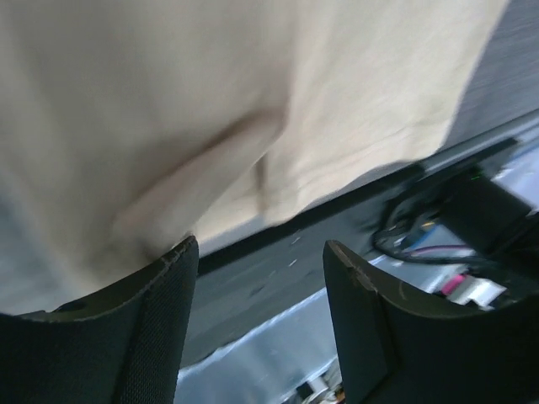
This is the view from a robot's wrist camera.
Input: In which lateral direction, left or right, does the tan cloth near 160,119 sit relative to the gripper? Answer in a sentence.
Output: Relative to my fingers, the tan cloth near 160,119 is on my left.
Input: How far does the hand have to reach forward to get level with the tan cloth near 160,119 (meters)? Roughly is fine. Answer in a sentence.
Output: The remaining forward travel before the fingers are even with the tan cloth near 160,119 is 0.01 meters.
